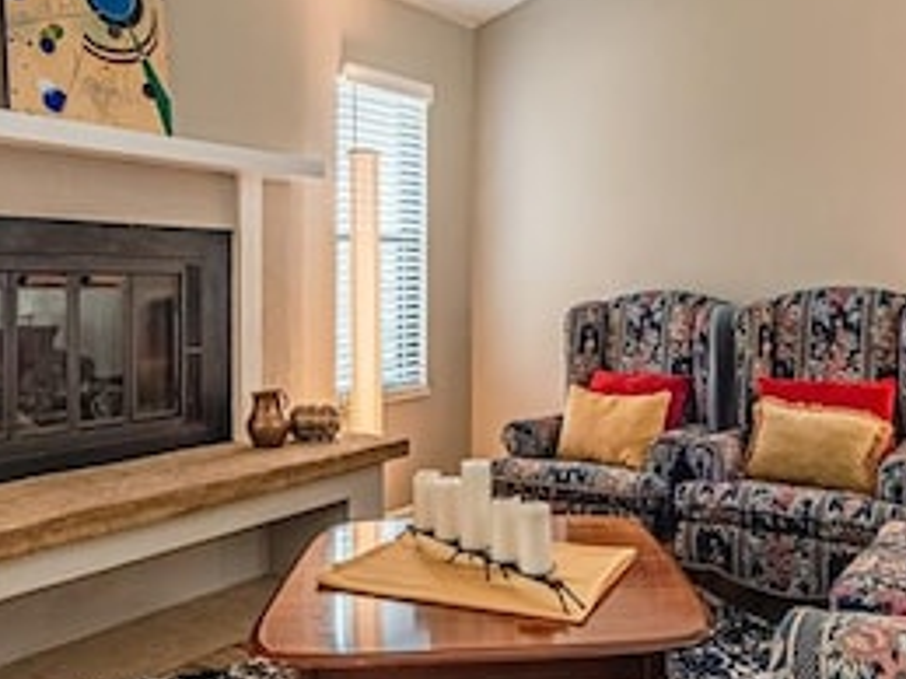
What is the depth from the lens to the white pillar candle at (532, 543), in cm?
219.3
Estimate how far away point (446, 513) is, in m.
2.375
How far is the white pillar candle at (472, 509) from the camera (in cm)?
232.4
